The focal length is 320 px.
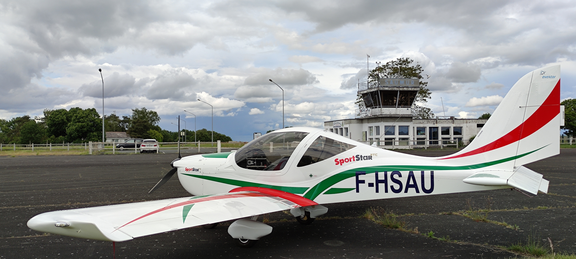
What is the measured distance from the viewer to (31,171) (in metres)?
16.3

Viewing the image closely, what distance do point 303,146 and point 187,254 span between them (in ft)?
8.06

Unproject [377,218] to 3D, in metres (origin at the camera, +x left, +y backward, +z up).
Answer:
(-1.79, -6.37, -1.79)

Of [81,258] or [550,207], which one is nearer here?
[81,258]

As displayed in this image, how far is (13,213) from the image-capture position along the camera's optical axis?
7.05 meters

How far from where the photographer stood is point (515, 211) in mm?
6828

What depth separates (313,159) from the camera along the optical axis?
5379 mm

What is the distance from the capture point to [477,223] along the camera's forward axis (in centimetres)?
596

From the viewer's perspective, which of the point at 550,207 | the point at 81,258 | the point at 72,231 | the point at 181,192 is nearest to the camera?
the point at 72,231

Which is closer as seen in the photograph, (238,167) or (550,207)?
(238,167)

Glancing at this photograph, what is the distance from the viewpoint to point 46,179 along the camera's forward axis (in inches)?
509

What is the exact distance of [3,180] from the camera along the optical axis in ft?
41.2

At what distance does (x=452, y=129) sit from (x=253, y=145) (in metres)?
45.8

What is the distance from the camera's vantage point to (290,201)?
503cm

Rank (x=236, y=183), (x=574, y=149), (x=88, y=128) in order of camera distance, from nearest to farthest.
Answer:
(x=236, y=183) → (x=574, y=149) → (x=88, y=128)

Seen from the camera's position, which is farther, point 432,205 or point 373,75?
point 373,75

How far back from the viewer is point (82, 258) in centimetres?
436

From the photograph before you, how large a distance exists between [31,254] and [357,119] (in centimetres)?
4252

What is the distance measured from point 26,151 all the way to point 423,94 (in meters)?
53.8

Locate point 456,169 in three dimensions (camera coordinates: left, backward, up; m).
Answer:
(-2.60, -4.91, -0.62)

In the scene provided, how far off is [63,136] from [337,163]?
88867 millimetres

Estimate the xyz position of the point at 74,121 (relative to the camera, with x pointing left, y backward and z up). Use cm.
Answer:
(4781, -7119, 180)

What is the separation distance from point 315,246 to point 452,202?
495 cm
